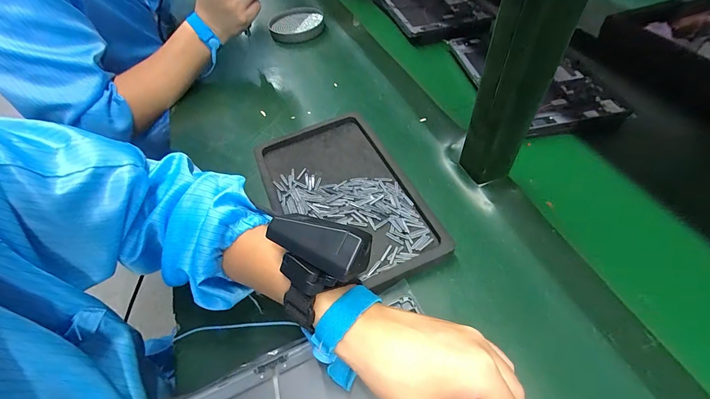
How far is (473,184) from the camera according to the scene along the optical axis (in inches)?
14.67

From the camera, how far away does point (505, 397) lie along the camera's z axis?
0.614 feet

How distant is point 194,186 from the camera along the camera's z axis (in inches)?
10.26

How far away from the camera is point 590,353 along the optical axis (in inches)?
10.35

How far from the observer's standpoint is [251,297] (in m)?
0.302

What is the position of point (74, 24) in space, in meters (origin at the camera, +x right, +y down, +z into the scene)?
(-0.389, -0.243, 0.444)

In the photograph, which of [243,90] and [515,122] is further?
[243,90]

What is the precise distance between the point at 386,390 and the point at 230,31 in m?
0.569

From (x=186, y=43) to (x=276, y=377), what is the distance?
0.540 meters

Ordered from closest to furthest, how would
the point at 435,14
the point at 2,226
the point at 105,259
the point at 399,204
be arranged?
the point at 2,226, the point at 105,259, the point at 399,204, the point at 435,14

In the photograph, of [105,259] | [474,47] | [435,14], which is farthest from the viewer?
[435,14]

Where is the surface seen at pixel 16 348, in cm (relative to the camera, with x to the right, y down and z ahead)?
(-19.3, 8.5, 18.2)

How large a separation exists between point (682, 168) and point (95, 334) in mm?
802

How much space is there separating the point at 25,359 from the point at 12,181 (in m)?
0.105

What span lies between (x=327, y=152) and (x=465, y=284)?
0.774 ft

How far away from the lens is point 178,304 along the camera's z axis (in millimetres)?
316

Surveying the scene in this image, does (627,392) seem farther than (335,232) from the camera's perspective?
Yes

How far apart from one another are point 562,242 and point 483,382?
0.206m

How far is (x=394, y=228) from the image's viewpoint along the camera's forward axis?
0.338 metres

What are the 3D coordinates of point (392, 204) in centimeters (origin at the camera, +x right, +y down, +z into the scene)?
(4.2, 0.6, 35.4)

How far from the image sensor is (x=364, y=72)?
1.817ft

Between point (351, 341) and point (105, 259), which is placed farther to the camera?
point (105, 259)

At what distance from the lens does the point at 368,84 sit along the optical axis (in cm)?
52.9
